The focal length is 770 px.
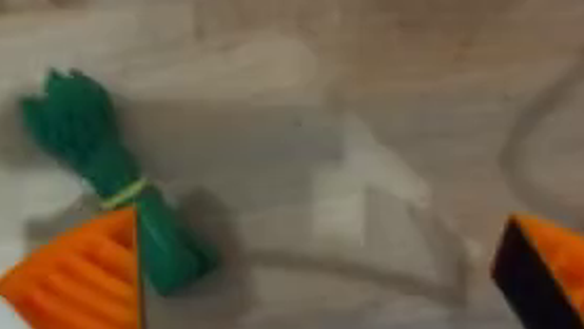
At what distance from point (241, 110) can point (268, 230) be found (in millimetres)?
51

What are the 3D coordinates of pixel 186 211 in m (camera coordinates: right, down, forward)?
(-0.043, 0.019, 0.311)

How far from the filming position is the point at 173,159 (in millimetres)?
310

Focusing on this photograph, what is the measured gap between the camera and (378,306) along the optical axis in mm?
331

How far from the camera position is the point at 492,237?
0.34m

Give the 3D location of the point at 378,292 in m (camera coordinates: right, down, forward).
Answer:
(0.035, 0.054, 0.331)

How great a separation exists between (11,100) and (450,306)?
0.20 metres

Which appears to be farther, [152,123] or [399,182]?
[399,182]

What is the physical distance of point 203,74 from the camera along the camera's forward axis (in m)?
0.32

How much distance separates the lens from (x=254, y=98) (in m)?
0.32

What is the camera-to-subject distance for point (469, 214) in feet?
1.12

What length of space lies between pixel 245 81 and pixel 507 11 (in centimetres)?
11.5

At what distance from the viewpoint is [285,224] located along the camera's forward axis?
0.32m

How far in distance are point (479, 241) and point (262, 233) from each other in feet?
0.30

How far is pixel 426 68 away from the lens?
1.116 feet

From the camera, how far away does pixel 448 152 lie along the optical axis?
1.119 ft

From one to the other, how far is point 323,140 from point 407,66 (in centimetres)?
4.7

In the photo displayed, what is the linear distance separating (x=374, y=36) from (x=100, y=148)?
126 millimetres

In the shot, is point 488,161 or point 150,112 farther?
point 488,161

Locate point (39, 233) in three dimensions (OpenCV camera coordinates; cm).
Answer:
(-10.0, 2.7, 29.5)
